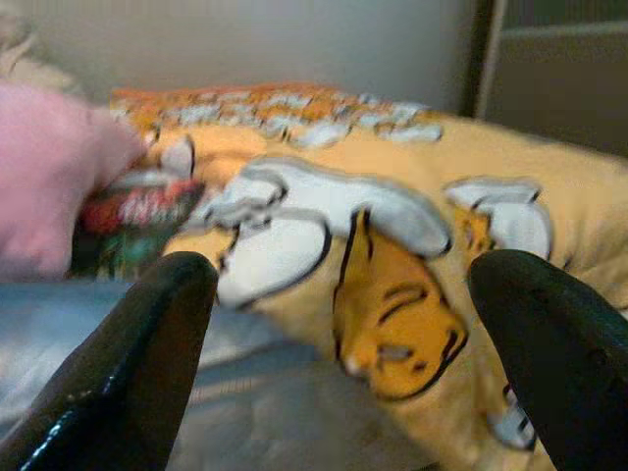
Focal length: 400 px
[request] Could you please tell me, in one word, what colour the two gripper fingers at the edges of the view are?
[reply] Black
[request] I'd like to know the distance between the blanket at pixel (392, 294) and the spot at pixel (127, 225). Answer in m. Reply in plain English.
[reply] Just about 0.281 m.
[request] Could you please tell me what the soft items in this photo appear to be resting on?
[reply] A bed with bluish-grey bedding
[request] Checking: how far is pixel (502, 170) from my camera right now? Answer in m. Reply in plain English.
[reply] Around 0.539 m.
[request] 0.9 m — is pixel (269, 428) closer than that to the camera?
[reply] yes
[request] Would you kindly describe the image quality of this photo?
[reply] The image is rather blurry and grainy, with dim lighting.
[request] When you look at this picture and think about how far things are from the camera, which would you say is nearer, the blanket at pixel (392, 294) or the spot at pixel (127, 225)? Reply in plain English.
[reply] That's the blanket.
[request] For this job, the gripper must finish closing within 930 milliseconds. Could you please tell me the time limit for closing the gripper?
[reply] 930 milliseconds
